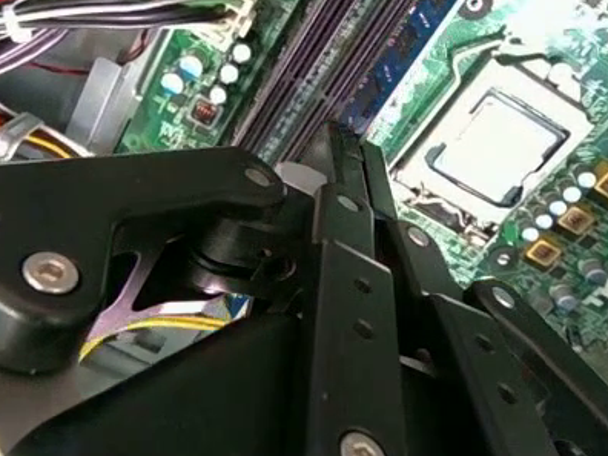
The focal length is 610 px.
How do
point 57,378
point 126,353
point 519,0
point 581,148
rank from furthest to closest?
point 126,353 > point 581,148 > point 519,0 > point 57,378

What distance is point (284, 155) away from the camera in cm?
22.5

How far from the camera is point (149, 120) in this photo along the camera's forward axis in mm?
227

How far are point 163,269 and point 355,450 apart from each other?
58mm

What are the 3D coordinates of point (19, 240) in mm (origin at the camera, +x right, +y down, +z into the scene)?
(-36, 2, 76)

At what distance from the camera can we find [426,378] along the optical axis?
0.311 feet

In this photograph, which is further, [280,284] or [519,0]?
[519,0]

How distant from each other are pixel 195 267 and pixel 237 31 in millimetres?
99

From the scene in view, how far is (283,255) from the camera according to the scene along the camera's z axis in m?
0.12

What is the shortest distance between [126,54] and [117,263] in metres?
0.15

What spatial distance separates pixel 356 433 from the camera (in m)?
0.07

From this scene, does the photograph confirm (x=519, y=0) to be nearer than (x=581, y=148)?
Yes

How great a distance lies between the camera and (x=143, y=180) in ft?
0.33

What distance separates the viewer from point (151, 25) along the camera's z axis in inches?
6.33

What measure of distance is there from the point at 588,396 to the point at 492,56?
12.9cm

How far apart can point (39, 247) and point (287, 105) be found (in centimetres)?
14.6

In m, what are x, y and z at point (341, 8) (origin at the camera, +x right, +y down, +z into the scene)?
(0.012, -0.070, 0.192)

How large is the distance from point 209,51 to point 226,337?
0.15 meters

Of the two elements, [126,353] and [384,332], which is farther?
[126,353]

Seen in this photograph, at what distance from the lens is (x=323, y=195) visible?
124mm

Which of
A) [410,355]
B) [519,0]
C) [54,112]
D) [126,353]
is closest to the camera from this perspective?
[410,355]

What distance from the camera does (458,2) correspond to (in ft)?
0.57

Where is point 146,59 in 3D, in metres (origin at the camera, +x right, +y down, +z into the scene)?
(-0.058, -0.063, 0.222)
